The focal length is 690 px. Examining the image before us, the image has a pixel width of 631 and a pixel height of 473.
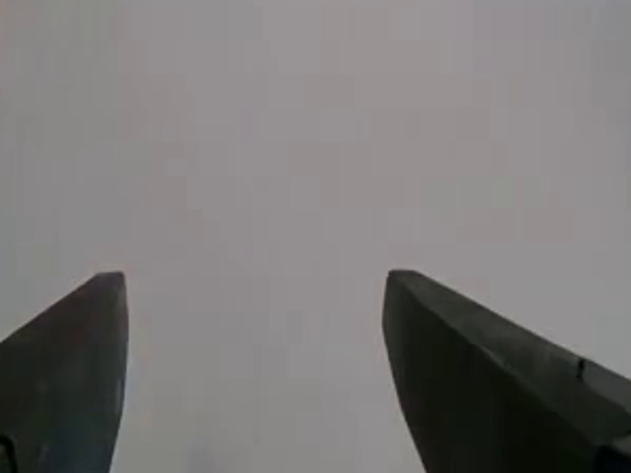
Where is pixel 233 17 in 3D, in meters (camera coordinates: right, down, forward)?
(-0.030, -0.080, 0.246)

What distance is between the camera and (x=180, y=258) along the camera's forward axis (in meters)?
0.207

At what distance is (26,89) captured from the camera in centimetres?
21.7

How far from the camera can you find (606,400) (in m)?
0.074

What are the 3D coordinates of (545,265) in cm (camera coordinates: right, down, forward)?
(7.1, 0.8, 23.3)

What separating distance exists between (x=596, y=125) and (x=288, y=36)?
0.113 meters

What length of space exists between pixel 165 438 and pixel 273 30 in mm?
145

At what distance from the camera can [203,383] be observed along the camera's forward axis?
0.640 ft

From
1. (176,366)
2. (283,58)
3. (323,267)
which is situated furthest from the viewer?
(283,58)

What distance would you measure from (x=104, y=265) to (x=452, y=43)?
0.151 meters

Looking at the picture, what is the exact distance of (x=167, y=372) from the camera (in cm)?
19.4

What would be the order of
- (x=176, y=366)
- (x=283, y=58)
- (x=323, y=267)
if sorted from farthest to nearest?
(x=283, y=58)
(x=323, y=267)
(x=176, y=366)

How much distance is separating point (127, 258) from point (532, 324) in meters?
0.124

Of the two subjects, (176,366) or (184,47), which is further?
(184,47)

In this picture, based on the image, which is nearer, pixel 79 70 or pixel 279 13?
pixel 79 70

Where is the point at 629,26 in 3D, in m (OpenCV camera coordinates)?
(0.119, -0.081, 0.282)

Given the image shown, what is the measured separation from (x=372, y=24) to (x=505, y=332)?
190mm

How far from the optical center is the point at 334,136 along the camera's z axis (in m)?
0.235

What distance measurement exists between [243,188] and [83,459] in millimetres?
147

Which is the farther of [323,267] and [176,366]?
[323,267]

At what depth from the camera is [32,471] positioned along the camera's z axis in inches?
2.45

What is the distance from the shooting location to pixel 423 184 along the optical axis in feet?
0.770

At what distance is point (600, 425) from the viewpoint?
0.069m
